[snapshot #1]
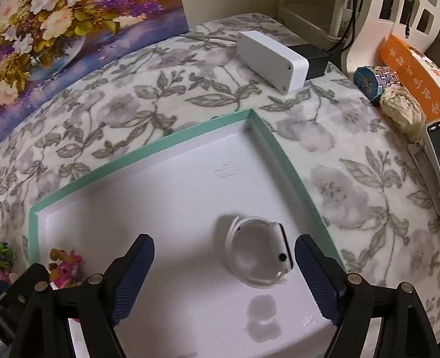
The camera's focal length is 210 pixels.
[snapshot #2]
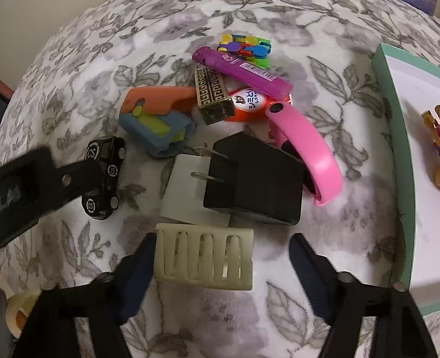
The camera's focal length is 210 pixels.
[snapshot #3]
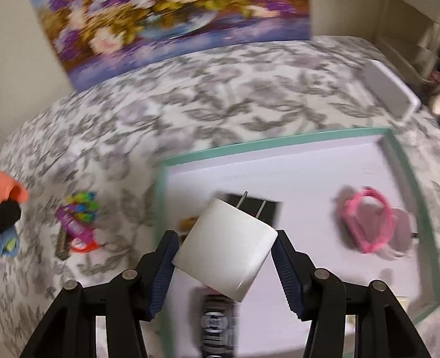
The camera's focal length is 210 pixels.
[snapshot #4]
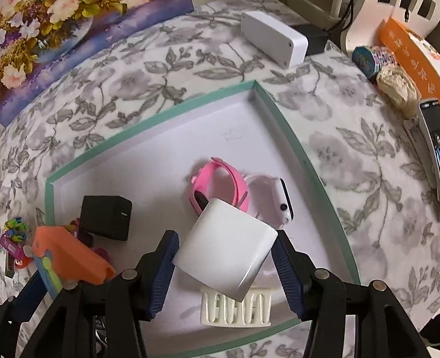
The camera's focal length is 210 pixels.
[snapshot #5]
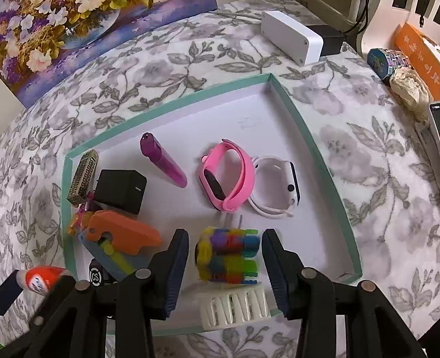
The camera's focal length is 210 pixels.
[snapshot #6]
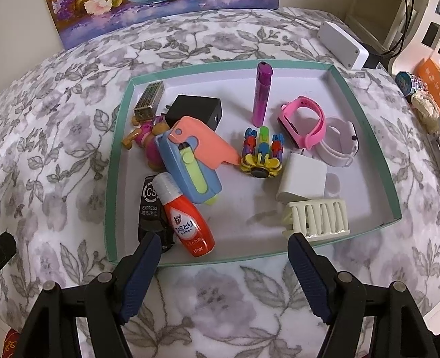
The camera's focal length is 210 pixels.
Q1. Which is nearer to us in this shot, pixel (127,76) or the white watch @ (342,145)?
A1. The white watch @ (342,145) is the nearer one.

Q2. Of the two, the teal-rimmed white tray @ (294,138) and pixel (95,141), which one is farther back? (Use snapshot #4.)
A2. Pixel (95,141) sits farther back.

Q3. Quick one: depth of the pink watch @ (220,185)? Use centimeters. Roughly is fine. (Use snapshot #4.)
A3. The camera is 20 centimeters from the pink watch @ (220,185).

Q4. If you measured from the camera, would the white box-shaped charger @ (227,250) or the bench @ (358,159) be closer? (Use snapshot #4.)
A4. The nearer one is the white box-shaped charger.

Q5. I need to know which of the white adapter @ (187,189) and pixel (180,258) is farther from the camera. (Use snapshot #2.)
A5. the white adapter @ (187,189)

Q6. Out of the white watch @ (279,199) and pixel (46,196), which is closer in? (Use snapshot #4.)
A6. Should be the white watch @ (279,199).

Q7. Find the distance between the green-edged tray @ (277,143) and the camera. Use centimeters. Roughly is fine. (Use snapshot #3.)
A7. Its depth is about 21 centimeters.

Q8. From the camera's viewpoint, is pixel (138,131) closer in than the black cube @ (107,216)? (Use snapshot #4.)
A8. no

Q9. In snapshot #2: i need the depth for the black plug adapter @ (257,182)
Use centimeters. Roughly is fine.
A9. Maybe 9 centimeters.

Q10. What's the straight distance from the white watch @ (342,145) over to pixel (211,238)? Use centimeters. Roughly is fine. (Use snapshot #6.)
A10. Just about 17 centimeters.

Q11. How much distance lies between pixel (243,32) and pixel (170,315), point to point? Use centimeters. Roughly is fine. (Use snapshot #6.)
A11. It comes to 43 centimeters.

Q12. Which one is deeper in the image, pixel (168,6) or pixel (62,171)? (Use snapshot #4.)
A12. Pixel (168,6).

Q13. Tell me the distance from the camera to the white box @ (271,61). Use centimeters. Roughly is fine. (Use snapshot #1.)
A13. The camera is 22 centimeters from the white box @ (271,61).

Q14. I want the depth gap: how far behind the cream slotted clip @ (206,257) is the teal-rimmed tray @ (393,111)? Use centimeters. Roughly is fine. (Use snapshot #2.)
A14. 2 centimeters behind.

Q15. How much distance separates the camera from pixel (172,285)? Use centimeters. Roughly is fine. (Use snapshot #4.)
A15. Close to 17 centimeters.

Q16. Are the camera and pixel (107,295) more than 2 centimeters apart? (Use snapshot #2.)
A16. yes

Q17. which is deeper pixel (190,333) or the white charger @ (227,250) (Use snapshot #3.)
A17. Pixel (190,333) is farther.

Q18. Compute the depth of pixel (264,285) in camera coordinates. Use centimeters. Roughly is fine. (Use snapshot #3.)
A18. The depth is 17 centimeters.

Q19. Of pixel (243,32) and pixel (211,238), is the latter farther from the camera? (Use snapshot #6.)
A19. no

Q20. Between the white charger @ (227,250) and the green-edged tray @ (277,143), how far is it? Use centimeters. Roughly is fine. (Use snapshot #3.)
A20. 15 centimeters or so.

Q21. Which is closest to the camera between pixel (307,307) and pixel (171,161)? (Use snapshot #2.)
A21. Pixel (307,307) is closer.

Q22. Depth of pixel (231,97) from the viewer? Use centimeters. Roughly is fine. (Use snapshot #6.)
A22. Its depth is about 24 centimeters.

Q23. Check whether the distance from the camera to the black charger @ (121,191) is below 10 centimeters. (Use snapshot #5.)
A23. no

